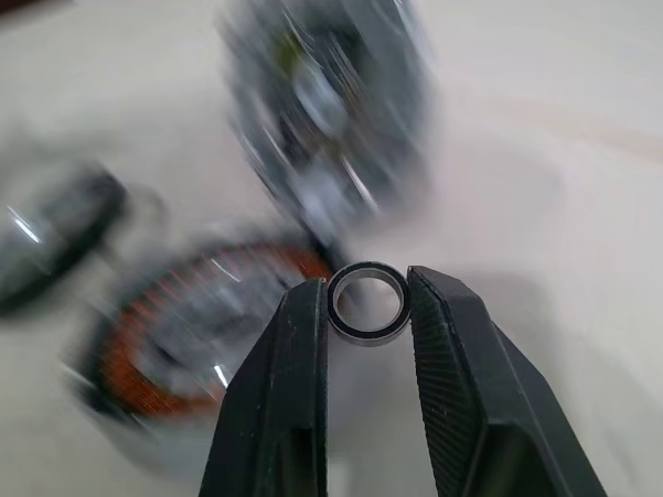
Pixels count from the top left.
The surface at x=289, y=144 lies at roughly 0.15 m from the camera.
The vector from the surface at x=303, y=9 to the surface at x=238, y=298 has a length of 0.09 m.
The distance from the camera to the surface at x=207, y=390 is 0.13 m.
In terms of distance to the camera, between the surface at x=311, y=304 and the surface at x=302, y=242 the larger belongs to the surface at x=302, y=242.
